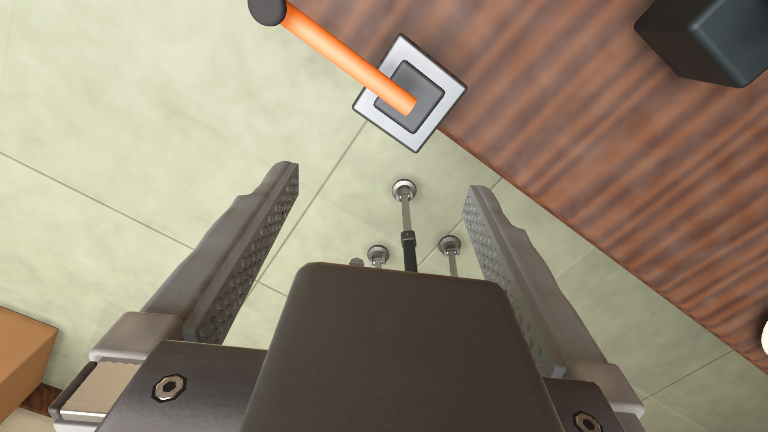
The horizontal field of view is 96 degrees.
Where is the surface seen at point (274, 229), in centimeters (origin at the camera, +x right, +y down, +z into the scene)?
(-4.1, 0.5, 12.9)

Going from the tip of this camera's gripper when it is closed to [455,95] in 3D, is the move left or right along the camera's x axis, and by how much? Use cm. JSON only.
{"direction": "right", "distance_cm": 8.0}

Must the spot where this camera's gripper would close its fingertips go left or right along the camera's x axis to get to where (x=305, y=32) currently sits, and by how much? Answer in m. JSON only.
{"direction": "left", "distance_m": 0.069}

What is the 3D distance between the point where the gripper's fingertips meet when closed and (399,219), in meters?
1.273

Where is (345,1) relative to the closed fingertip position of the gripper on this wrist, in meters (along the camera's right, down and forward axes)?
(-0.044, -0.234, 0.231)

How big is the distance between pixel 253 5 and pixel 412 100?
15.6 centimetres

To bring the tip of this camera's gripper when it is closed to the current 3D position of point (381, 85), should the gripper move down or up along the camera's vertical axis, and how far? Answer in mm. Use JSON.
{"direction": "up", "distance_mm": 110}

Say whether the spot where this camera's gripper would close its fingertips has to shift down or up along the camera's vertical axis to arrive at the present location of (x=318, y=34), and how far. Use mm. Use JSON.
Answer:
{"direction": "up", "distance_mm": 148}

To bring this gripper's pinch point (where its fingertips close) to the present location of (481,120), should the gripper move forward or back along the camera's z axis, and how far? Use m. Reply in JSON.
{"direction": "forward", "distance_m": 0.294}

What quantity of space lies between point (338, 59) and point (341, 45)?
0.040 ft

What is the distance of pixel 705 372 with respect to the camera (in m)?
1.876

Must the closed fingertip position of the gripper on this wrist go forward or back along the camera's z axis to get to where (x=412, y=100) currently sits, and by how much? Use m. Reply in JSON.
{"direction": "forward", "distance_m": 0.168}

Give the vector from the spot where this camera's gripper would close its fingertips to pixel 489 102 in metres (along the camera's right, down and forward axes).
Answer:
(0.138, -0.135, 0.283)

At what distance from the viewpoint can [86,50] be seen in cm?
114.4

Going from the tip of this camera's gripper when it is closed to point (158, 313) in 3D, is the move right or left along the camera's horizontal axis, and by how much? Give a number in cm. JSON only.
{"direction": "left", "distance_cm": 5.0}

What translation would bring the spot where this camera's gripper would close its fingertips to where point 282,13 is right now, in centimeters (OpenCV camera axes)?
(-8.3, -15.3, 11.5)

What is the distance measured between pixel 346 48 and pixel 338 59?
1.2cm

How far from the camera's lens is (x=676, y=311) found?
1663 mm

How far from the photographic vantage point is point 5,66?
1.173 meters

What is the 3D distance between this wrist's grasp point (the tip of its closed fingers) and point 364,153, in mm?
1157
